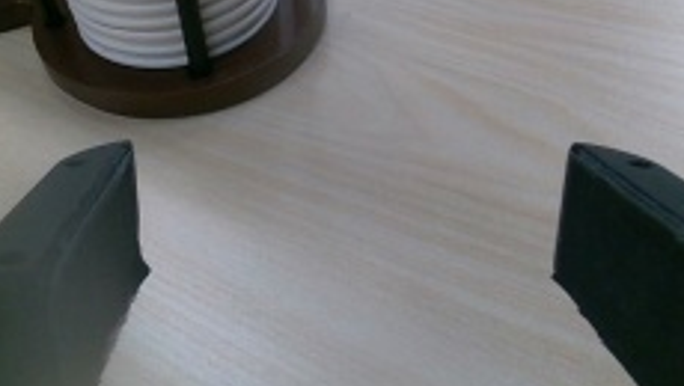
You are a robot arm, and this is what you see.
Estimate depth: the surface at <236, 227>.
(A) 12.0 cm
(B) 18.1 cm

(B)

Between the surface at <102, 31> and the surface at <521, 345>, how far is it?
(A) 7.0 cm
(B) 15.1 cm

(B)

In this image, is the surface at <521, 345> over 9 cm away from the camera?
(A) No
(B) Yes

(B)

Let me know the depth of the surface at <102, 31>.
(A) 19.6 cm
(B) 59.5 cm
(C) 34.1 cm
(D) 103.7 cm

(A)

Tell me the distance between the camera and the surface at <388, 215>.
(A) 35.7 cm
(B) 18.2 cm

(B)

